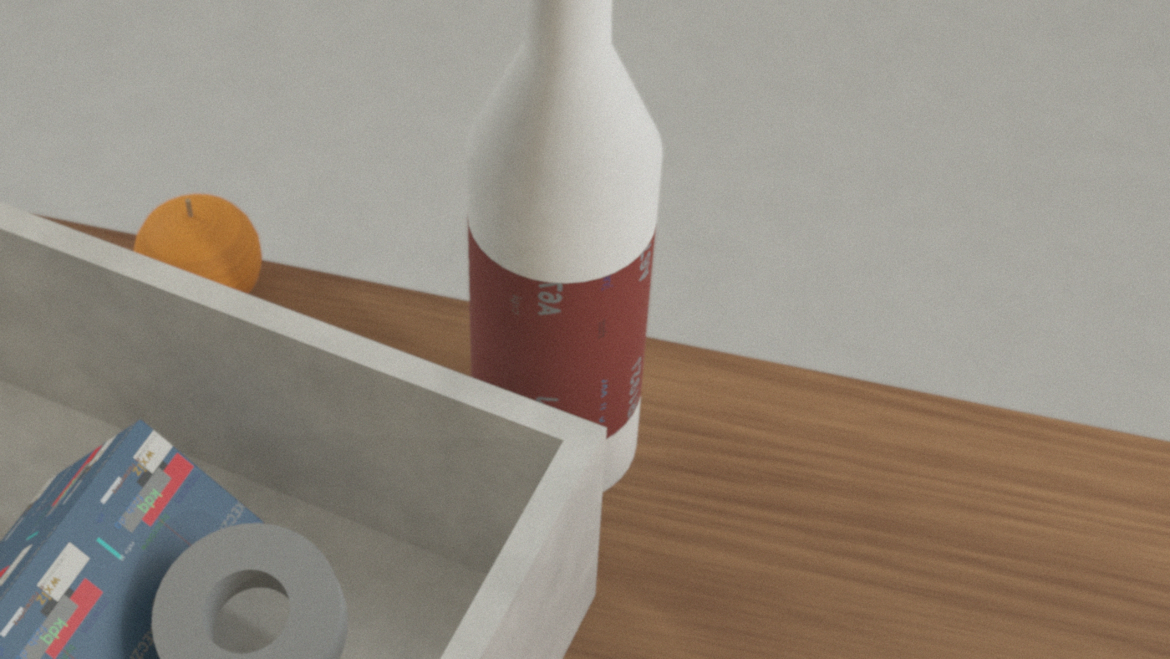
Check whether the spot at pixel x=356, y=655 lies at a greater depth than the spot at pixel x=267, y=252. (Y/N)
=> N
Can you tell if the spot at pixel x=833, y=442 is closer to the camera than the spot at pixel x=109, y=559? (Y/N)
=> N
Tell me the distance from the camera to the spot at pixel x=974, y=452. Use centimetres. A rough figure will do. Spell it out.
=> Eighty-five centimetres
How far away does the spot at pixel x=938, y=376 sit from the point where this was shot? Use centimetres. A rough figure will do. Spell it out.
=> Two hundred nine centimetres
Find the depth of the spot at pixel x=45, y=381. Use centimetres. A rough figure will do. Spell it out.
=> Eighty-four centimetres
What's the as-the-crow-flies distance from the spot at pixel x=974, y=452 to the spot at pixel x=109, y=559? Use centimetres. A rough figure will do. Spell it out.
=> Forty centimetres
